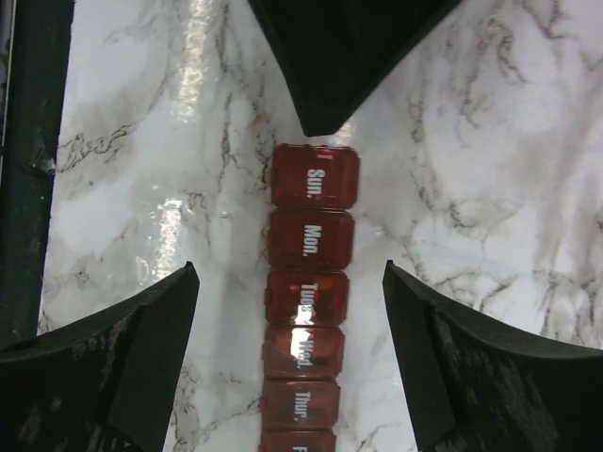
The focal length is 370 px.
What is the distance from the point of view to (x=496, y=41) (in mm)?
180

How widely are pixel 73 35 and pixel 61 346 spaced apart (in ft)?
0.515

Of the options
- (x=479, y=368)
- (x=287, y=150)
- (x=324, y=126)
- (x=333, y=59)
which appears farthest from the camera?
(x=287, y=150)

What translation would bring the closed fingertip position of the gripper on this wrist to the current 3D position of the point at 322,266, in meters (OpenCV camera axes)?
(0.015, -0.001, 0.025)

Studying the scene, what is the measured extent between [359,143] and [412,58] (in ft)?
0.157

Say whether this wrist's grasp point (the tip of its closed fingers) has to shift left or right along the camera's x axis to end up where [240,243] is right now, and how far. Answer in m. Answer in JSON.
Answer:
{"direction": "left", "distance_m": 0.027}

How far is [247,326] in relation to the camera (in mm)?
201

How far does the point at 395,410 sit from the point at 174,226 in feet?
0.537

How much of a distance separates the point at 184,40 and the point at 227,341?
0.503ft

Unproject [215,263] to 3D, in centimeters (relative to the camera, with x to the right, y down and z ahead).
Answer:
(-4.6, 1.8, 19.3)

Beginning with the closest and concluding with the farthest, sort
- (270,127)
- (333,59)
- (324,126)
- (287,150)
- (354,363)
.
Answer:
(333,59)
(324,126)
(287,150)
(270,127)
(354,363)

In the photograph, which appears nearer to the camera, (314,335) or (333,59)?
(333,59)

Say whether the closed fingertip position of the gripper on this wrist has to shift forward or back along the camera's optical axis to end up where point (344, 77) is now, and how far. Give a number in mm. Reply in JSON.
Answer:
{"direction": "back", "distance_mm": 34}

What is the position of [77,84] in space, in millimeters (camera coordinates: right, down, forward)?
(-107, -68, 173)

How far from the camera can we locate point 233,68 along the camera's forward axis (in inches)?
6.91

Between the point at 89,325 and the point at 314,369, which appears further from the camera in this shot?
the point at 314,369

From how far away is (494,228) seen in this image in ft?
0.652

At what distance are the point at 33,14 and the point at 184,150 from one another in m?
0.089

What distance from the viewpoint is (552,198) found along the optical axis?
19.8 cm

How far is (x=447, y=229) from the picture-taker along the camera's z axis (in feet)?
0.647

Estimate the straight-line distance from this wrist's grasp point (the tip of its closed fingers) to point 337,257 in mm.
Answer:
32

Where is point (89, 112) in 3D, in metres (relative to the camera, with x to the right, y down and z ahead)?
(-0.103, -0.055, 0.175)

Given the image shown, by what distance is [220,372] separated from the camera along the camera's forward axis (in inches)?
8.07

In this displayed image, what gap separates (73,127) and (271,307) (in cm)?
12.9

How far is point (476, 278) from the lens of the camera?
0.204 meters

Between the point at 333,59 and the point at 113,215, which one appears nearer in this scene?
the point at 333,59

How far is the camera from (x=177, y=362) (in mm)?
127
